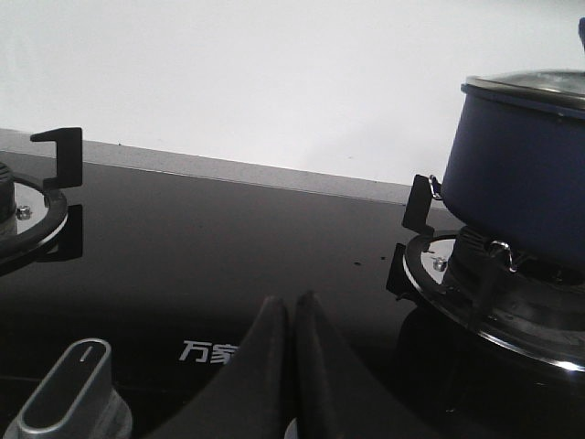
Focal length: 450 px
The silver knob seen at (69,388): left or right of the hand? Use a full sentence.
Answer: For alignment with the silver knob seen at (69,388), the direction of travel is left.
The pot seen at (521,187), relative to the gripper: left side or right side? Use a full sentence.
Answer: With the gripper as reference, the pot seen at (521,187) sits to the right.
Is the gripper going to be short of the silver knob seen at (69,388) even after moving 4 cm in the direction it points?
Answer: no
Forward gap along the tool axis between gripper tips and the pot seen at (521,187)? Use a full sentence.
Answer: Along where the gripper points, the separation between its tips and the pot seen at (521,187) is 15.1 cm.
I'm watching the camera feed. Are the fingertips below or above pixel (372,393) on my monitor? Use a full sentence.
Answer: The fingertips appear above pixel (372,393) in the image.
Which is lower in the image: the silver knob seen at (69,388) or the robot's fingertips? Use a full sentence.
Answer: The silver knob seen at (69,388) is lower in the image.
